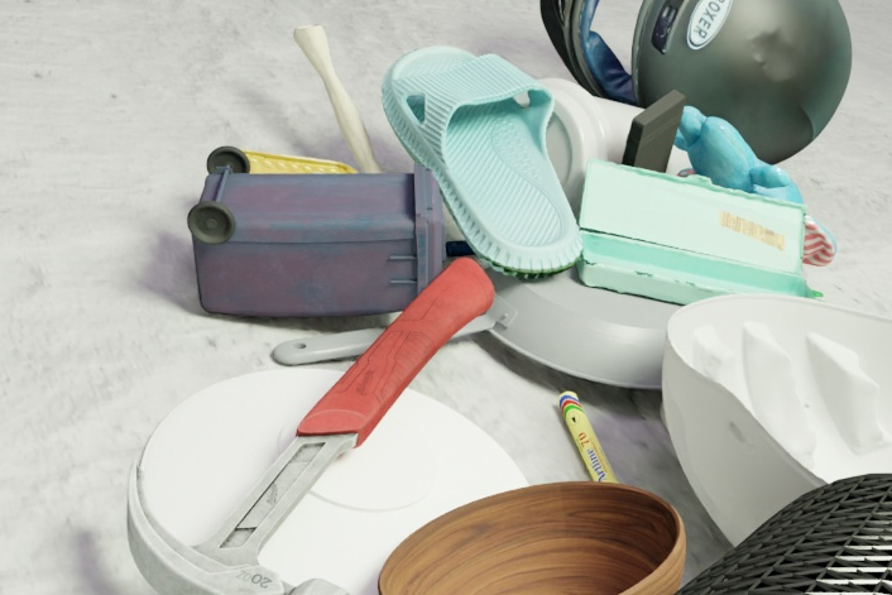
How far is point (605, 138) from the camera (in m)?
0.991
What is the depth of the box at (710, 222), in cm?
90.1
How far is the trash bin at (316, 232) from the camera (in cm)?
77.8
